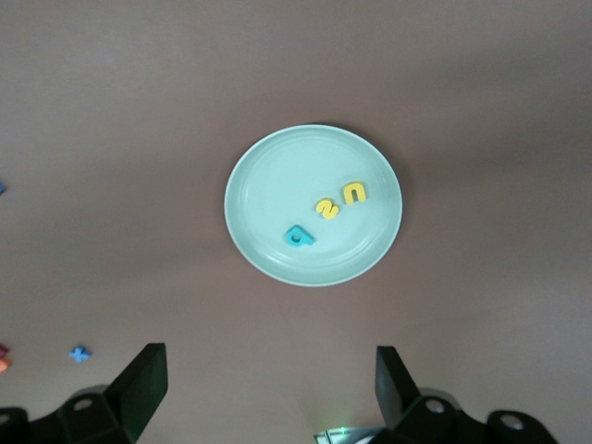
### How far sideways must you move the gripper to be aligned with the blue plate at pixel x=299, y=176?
1.4 cm right

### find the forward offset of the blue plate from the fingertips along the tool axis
25.1 cm

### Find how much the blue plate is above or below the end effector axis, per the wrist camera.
8.4 cm up

